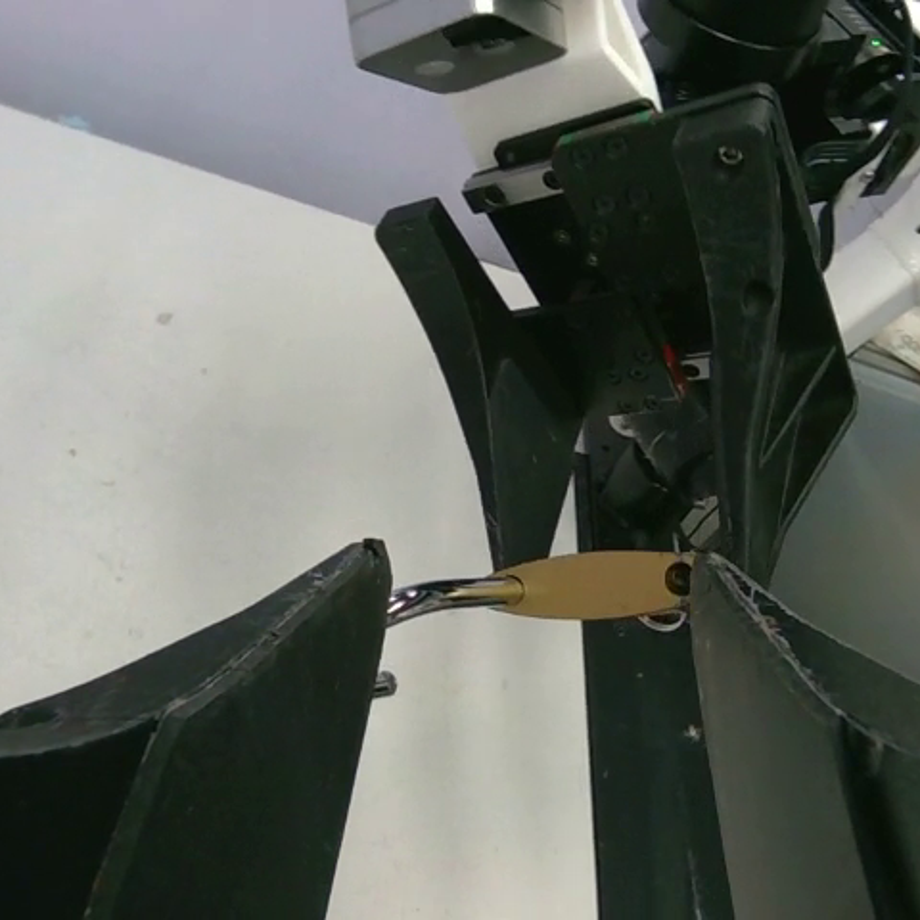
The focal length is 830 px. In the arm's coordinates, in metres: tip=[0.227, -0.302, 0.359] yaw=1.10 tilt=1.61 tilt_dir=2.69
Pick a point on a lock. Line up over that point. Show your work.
Lock: pixel (600, 583)
Going straight down, the gripper lands: below the image
Error right in the image ~ 0.038 m
Error up in the image ~ 0.038 m
Image right, in the arm's axes = (cos(yaw), sin(yaw)) = (cos(1.10), sin(1.10)) = (0.454, 0.891)
Image up, in the arm's axes = (-sin(yaw), cos(yaw)) = (-0.891, 0.454)
Move = error right * image right + error up * image up = 0.038 * (0.454, 0.891) + 0.038 * (-0.891, 0.454) = (-0.017, 0.051) m
New position = tip + move = (0.227, -0.302) + (-0.017, 0.051) = (0.210, -0.251) m
Distance to move = sqrt((-0.017)**2 + 0.051**2) = 0.054 m
Lined up before the move (within 0.02 m)? 0.054 >= 0.02, so no
